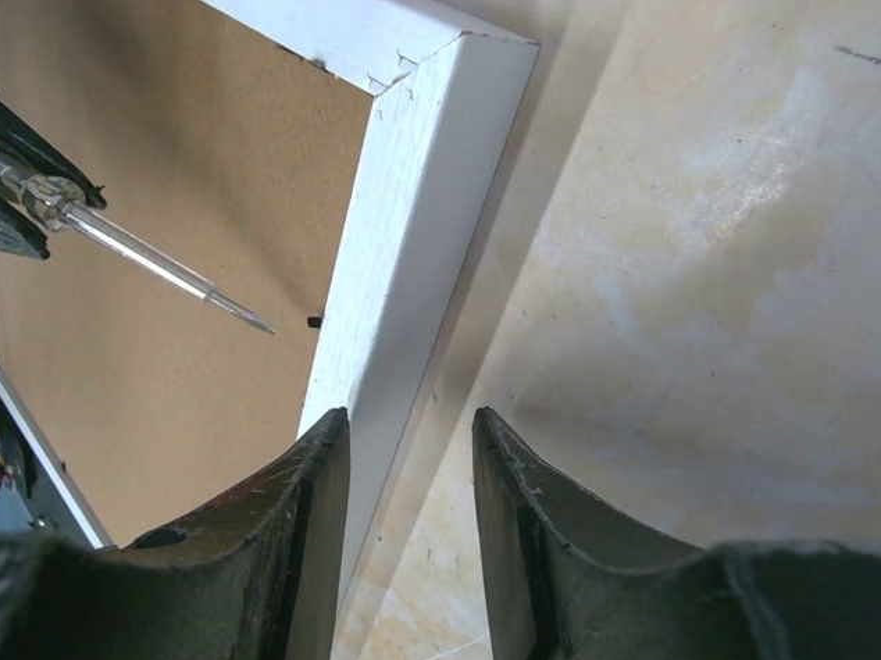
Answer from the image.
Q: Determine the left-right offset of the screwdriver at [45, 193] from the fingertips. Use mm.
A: I need to move sideways to line up with the screwdriver at [45, 193], and the move is 98 millimetres to the left.
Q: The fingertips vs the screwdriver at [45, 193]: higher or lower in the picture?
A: The fingertips are lower in the picture.
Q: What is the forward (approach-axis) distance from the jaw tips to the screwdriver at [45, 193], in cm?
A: The gripper's remaining advance to be level with the screwdriver at [45, 193] is 5.1 centimetres.
